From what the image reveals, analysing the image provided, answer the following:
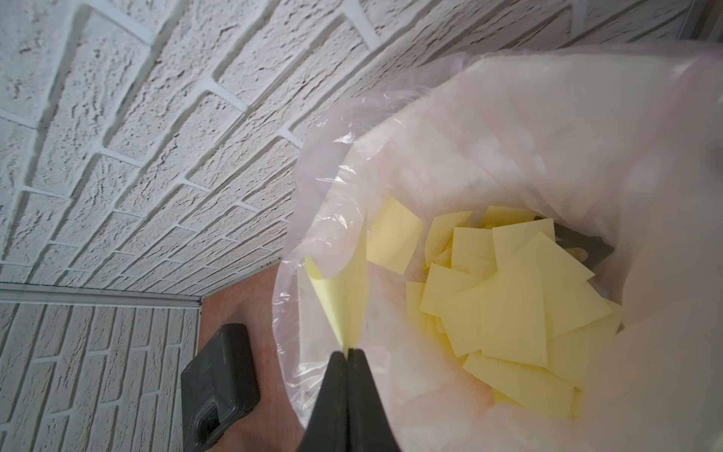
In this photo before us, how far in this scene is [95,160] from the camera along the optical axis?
12.24 inches

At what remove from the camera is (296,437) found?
1.667ft

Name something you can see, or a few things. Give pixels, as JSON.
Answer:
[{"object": "sticky note", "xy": [346, 297]}]

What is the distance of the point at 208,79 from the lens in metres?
0.245

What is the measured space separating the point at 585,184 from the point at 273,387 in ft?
2.140

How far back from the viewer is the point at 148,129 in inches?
11.20

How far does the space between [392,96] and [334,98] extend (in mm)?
131

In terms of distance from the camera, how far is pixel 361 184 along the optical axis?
0.182 meters

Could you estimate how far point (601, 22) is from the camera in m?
0.246

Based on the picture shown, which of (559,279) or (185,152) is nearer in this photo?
(559,279)

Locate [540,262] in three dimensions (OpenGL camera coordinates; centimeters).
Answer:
(17.1, -3.4, -22.7)

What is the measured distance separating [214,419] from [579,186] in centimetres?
80.6

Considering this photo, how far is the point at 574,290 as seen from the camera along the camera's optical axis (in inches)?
8.37

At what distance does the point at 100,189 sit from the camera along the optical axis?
1.174ft

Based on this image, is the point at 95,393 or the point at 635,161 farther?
the point at 95,393

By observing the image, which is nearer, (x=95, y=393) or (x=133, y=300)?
(x=95, y=393)

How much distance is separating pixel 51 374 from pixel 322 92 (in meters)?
0.900

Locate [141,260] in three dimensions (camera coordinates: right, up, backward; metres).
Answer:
(-0.472, -0.081, -0.575)
